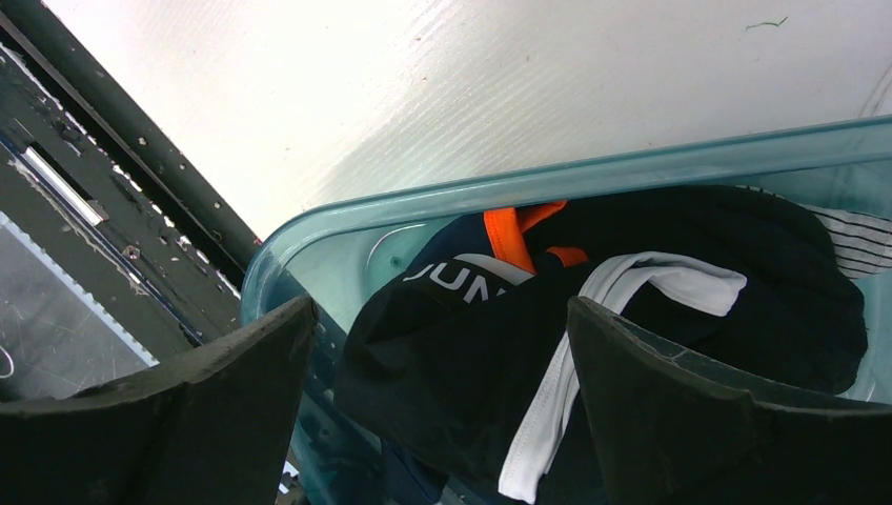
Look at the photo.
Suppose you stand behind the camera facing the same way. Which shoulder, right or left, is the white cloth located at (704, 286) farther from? left
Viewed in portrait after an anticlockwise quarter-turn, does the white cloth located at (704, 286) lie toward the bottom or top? top
